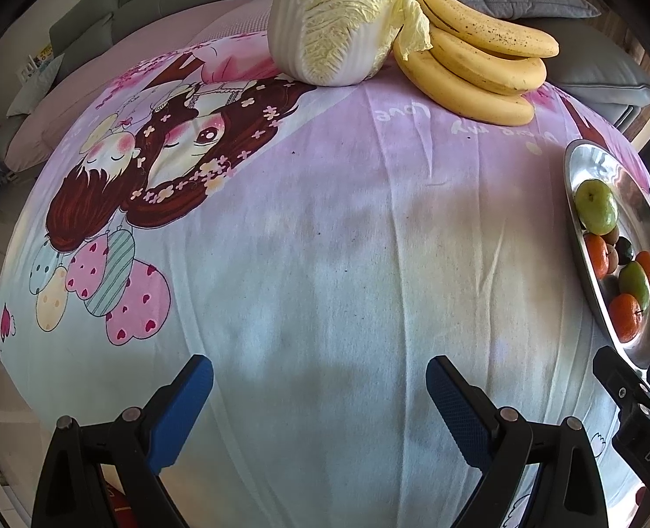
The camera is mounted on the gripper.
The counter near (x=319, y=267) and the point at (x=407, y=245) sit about 0.055 m from each other.
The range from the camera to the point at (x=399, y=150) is 0.181 m.
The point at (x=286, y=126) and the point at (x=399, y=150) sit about 0.091 m from each other.
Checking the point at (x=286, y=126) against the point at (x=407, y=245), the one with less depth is the point at (x=407, y=245).
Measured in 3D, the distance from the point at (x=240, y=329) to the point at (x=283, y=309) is 0.028 m.
